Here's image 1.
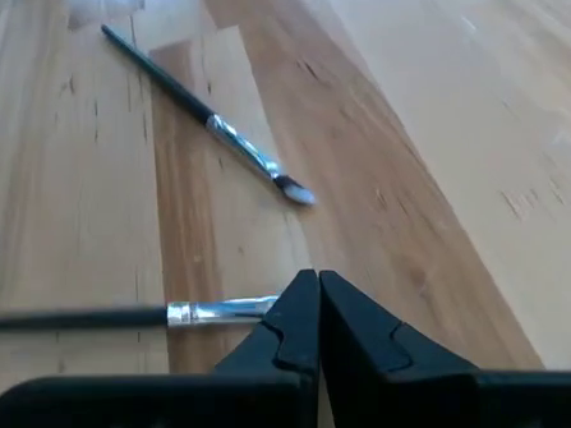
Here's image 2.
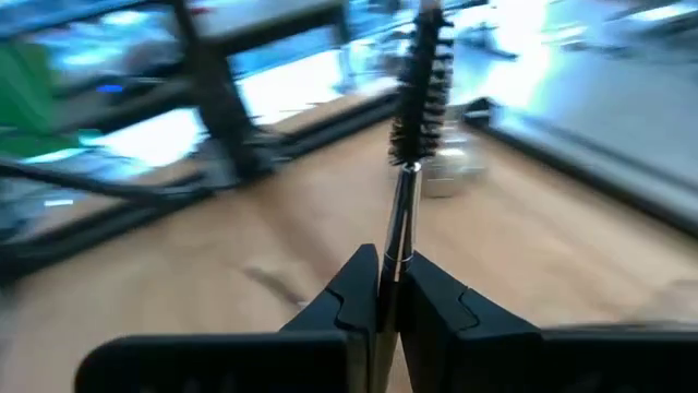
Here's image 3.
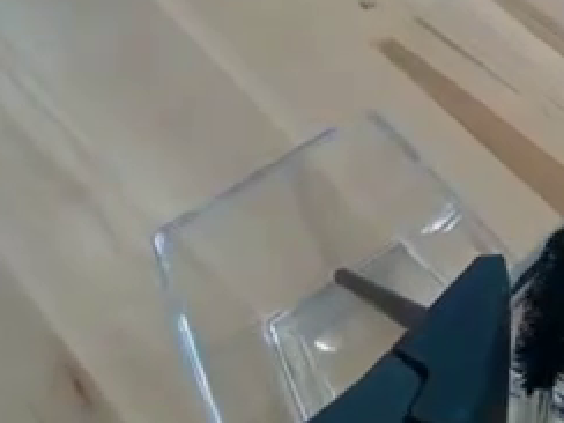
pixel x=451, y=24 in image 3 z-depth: 257 mm
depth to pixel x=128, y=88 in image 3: 277 mm
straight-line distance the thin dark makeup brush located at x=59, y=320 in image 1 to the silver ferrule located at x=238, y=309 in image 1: 54 mm
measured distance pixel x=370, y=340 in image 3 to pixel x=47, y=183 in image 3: 120 mm
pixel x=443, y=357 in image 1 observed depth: 64 mm
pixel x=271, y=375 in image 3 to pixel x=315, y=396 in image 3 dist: 15 mm
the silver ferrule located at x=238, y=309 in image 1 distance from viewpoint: 112 mm
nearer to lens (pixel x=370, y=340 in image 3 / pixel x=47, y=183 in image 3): Pixel x=370, y=340 in image 3
